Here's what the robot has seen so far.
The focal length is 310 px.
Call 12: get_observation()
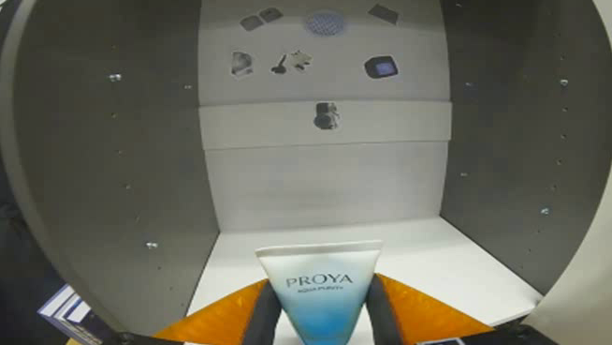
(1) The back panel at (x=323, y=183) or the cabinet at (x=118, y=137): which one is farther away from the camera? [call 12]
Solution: The back panel.
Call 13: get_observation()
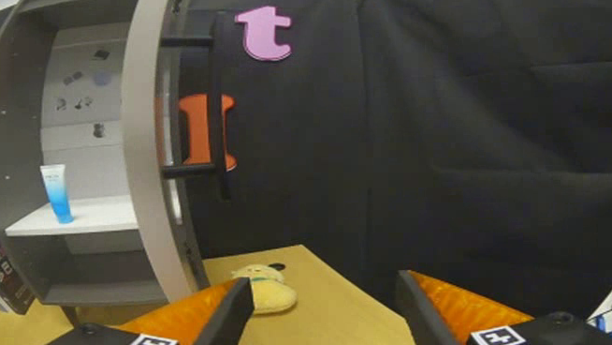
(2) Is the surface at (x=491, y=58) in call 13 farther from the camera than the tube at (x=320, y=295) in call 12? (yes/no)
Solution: Yes.
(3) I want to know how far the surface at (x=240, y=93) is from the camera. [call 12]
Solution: Around 40.8cm.
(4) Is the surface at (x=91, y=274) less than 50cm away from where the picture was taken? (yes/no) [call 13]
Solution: No.
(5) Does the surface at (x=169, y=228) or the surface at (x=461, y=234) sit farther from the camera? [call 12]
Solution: The surface at (x=461, y=234).
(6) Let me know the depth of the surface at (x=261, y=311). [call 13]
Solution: Around 62.8cm.
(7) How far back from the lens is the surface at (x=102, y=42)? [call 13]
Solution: Around 62.6cm.
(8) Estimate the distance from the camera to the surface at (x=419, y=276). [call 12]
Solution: Around 32.2cm.
